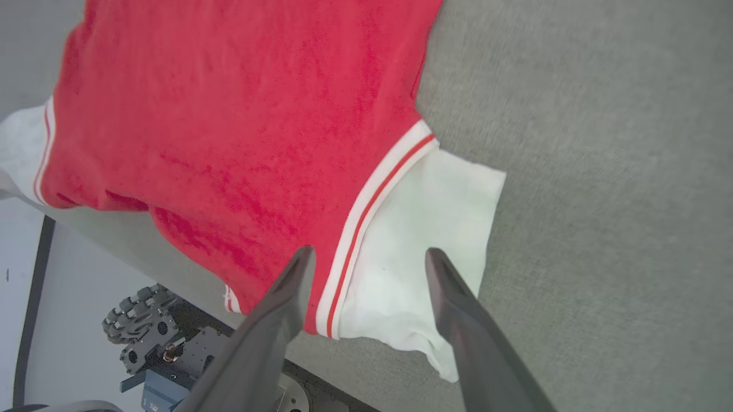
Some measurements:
Say the depth of point (218, 175).
Answer: 212 mm
Judging from the image, how far is point (526, 298) from point (218, 175)?
Answer: 222 mm
Where along the depth axis is point (511, 246), counting from the camera?
Answer: 161 mm
How far does point (181, 129) lie from the point of view of this shot?
Answer: 220 mm
what's the real distance point (569, 130) to point (181, 129)
Answer: 265 mm
Estimate the camera's range to point (515, 195).
Answer: 159 mm
